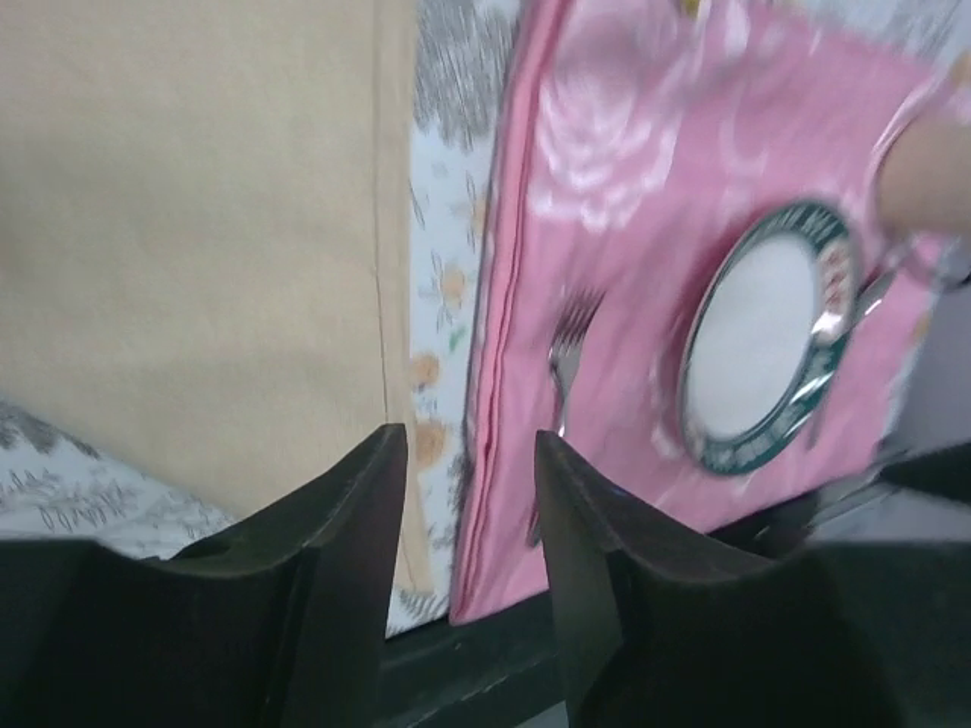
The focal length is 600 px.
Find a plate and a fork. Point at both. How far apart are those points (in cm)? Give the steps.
Plate: pixel (769, 329), depth ≈ 43.0 cm
Fork: pixel (581, 307), depth ≈ 31.8 cm
Gap across the image ≈ 15.8 cm
Depth gap = 43.0 − 31.8 = 11.2 cm
Total distance = √(gap across the image² + depth gap²) = √(15.8² + 11.2²) = 19.4 cm
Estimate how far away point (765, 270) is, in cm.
40.0
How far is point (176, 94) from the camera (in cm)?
19.4
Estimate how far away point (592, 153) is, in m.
0.29
